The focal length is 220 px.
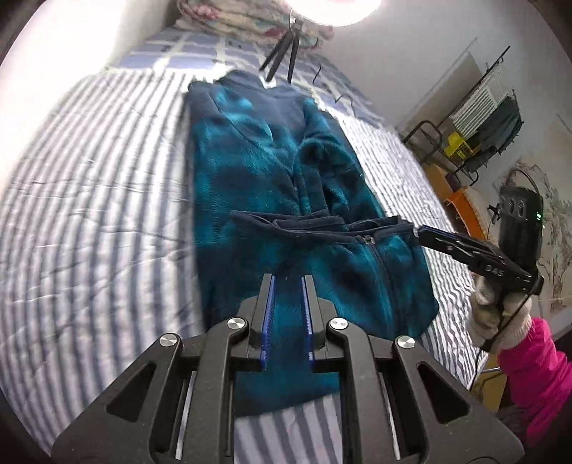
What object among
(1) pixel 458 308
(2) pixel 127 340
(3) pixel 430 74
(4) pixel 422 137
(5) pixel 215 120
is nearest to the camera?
(2) pixel 127 340

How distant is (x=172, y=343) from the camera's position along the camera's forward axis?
6.2cm

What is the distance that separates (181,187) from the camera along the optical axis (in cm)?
22.3

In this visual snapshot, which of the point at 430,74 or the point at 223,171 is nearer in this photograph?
the point at 223,171

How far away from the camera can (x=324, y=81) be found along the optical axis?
74.5 cm

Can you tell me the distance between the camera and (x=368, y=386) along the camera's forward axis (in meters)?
0.047

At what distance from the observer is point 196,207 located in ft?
0.641

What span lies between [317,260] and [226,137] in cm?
16.5

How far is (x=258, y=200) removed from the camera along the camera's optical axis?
0.685 ft

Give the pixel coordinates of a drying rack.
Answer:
[482,106]

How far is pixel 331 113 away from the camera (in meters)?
0.527

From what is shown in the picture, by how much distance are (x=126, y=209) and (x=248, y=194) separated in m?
0.128

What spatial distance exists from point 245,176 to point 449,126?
2398mm

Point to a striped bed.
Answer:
(89,199)

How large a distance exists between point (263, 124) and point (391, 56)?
1840 millimetres

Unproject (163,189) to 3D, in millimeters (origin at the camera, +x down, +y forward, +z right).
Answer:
(-40, 211, -133)

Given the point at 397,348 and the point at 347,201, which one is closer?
the point at 397,348

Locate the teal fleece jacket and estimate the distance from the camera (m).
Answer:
(264, 171), 0.222 m

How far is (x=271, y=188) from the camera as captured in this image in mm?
219

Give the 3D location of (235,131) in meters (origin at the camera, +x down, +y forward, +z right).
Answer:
(-0.110, 0.236, -0.059)
